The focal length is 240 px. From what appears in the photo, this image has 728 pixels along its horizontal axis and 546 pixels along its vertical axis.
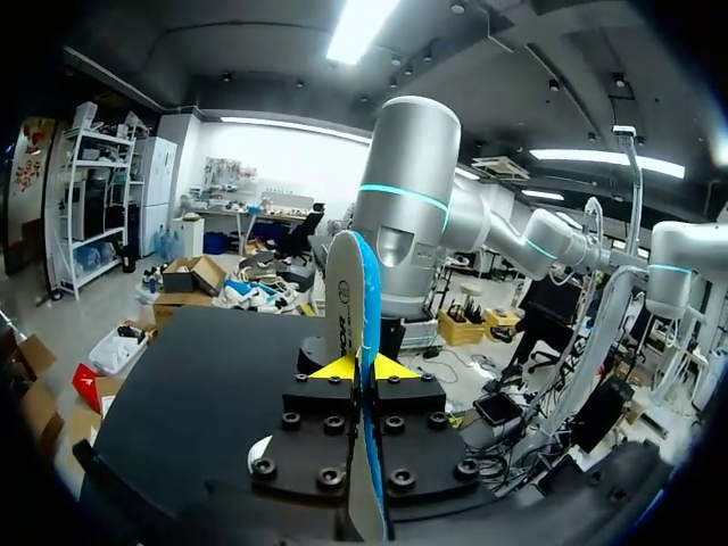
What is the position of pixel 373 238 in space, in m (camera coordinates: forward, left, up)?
(0.217, -0.007, 0.026)

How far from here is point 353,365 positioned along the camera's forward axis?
0.098 metres

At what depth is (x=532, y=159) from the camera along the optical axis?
385.6 centimetres

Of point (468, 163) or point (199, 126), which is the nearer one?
point (199, 126)

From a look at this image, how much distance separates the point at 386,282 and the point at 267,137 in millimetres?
4956

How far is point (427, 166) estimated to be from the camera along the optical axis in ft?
0.664

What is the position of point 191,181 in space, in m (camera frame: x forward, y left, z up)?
(3.620, 3.459, 1.695)

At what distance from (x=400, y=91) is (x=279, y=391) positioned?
381.7 cm

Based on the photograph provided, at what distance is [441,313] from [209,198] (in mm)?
4436

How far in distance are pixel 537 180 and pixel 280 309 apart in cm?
575.3

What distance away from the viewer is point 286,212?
4265 mm

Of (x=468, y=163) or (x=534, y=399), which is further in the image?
(x=468, y=163)

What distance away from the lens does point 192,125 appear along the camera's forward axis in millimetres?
3083

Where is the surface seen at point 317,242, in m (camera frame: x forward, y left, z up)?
(1.913, 0.391, 0.195)

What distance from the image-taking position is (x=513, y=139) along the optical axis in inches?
146.62

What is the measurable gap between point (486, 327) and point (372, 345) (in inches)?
111.60

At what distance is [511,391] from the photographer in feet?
3.511

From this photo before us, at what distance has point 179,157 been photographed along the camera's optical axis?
9.985 feet

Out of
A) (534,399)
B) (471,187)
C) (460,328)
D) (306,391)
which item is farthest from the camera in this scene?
(471,187)

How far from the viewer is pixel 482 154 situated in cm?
475.1

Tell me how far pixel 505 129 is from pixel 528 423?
470.3 cm

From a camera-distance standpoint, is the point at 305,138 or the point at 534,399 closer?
the point at 534,399

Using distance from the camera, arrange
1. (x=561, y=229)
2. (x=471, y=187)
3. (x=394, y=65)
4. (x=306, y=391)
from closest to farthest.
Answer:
(x=306, y=391) < (x=561, y=229) < (x=394, y=65) < (x=471, y=187)
